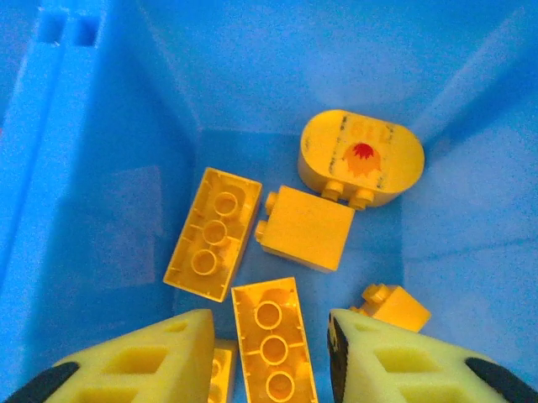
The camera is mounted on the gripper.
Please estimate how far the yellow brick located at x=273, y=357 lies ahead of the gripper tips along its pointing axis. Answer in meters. 0.037
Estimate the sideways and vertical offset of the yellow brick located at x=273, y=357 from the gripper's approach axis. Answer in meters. 0.002 to the right, 0.059 down
